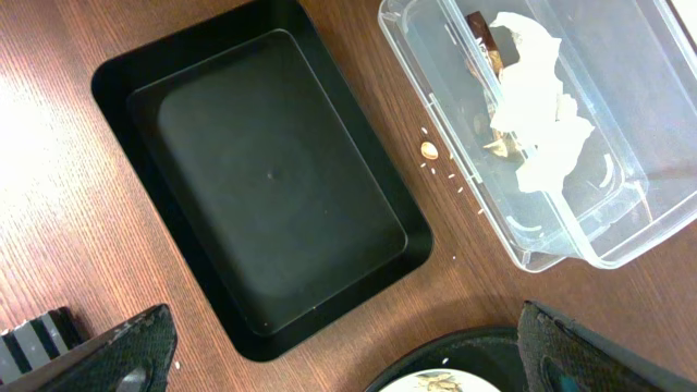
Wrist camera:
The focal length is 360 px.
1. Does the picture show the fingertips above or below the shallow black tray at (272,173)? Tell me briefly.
In the picture, the fingertips are below the shallow black tray at (272,173).
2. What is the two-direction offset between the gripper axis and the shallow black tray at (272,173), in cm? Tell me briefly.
You'd move 7 centimetres left and 5 centimetres down.
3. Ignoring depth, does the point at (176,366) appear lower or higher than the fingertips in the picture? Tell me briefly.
The point at (176,366) is lower in the picture.
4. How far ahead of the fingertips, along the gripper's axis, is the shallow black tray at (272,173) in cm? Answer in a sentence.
Only counting the approach direction, the shallow black tray at (272,173) is forward of the fingertip plane by 24 centimetres.
